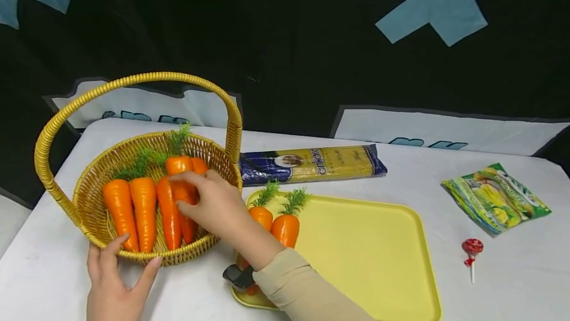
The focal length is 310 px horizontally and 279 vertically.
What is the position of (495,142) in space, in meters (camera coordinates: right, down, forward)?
(0.424, -0.039, 0.681)

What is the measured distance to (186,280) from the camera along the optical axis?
1.466 ft

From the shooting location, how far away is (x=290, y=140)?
0.672 metres

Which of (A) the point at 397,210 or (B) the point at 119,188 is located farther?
(A) the point at 397,210

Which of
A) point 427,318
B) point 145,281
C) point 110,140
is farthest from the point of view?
point 110,140

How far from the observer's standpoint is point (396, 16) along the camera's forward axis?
45.9cm

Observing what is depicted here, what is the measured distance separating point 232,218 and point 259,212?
11.8cm

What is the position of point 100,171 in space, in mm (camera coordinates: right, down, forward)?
(-306, 19, 494)

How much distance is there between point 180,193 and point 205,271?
14.0 centimetres

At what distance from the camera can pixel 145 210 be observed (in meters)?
0.475

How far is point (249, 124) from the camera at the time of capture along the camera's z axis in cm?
65.2

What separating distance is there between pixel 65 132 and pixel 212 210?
411 millimetres

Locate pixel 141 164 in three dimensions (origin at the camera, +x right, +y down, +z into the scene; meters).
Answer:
(-0.247, 0.007, 0.518)

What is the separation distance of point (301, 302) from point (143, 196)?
0.306 m

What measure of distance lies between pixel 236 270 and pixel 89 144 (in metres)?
0.438

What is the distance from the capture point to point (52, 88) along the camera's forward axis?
20.74 inches

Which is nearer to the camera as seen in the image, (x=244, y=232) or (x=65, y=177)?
(x=244, y=232)

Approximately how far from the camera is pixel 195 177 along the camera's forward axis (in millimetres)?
417

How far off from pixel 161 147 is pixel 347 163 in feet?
1.141

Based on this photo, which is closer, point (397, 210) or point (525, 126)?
point (397, 210)

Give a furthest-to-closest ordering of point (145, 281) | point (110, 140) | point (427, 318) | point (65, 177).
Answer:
point (110, 140), point (65, 177), point (427, 318), point (145, 281)

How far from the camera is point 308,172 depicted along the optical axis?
588 millimetres

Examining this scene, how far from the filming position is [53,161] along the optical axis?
0.543 metres
